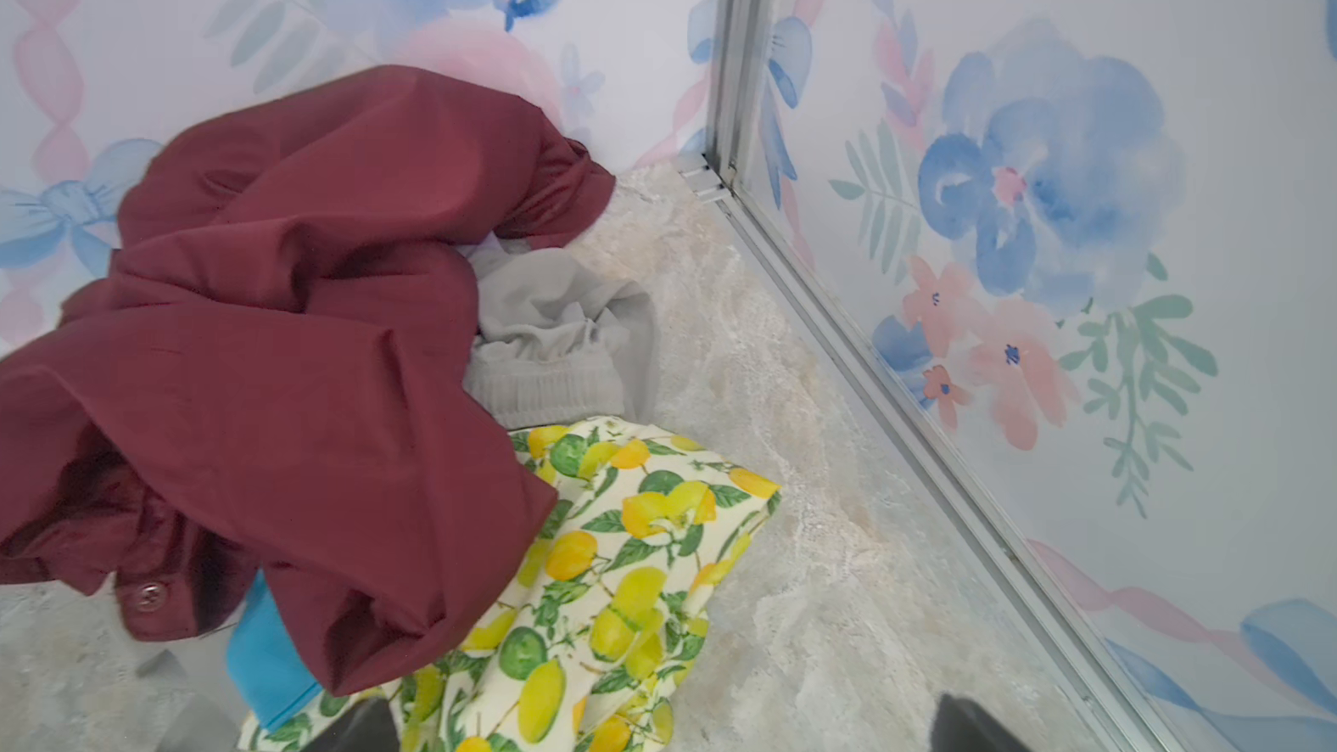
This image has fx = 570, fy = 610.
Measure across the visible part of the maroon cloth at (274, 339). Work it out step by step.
Physical size: about 33.5 cm
Edges: (201, 632), (339, 81)
Size in pixels = sqrt((339 - 201)^2 + (632 - 81)^2) = 568 px
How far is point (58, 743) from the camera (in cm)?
29.3
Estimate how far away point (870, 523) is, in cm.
36.8
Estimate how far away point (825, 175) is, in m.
0.484
